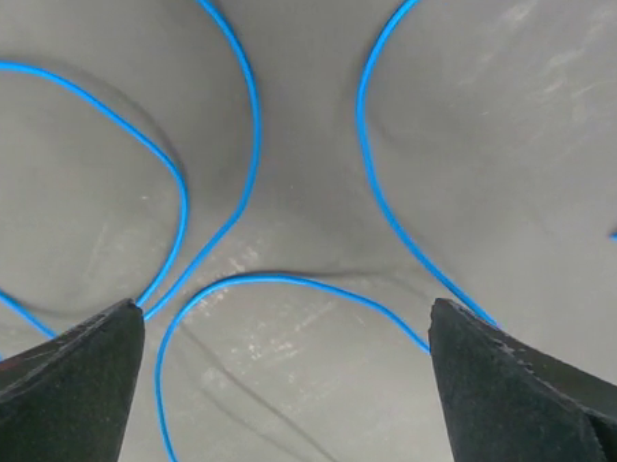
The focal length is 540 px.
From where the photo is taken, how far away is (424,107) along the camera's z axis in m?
0.151

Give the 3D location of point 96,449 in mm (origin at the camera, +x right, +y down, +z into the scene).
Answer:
(-45, 46, 111)

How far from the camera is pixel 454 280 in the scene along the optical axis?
173 mm

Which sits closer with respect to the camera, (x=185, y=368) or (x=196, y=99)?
(x=196, y=99)

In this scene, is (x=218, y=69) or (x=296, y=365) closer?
(x=218, y=69)

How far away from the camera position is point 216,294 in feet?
0.605

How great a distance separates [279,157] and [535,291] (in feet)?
0.300

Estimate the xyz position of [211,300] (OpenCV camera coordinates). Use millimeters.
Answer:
(-34, 24, 186)

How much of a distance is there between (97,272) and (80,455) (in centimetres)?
9.2

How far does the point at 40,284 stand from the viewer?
19.1cm

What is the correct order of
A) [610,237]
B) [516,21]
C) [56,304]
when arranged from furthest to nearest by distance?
[56,304], [610,237], [516,21]

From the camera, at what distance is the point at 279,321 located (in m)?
0.187

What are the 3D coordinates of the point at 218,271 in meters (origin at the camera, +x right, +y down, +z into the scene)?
(-0.030, 0.014, 0.180)

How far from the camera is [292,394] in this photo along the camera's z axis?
0.200 meters

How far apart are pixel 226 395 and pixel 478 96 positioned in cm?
13.9

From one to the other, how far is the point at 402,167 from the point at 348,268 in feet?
0.124

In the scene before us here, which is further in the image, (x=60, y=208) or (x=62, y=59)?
(x=60, y=208)

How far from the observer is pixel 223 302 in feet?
0.609

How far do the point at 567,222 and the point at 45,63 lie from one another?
0.530 feet

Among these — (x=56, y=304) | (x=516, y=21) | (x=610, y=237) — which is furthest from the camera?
(x=56, y=304)

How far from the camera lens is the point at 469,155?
15.5 cm

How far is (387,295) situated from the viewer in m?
0.178

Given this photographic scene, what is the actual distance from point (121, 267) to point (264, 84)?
3.22 inches
